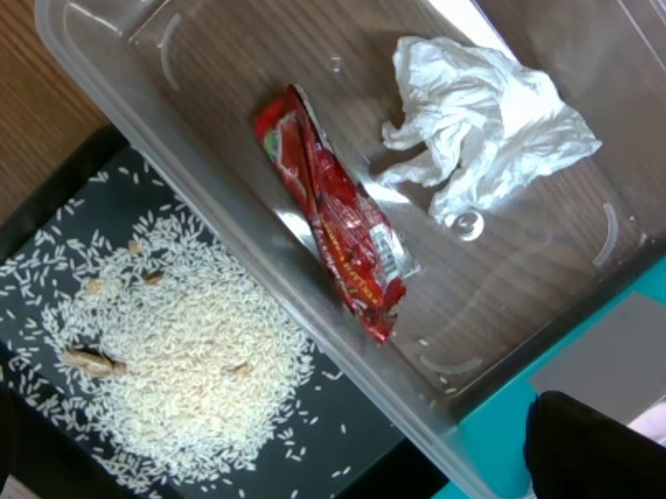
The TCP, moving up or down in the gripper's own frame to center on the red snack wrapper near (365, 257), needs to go 0.069 metres down.
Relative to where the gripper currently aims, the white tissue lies 0.100 metres to the right and 0.006 metres up.
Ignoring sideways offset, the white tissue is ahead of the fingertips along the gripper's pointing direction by 0.170 metres.
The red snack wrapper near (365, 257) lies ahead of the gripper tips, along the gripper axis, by 0.176 metres.
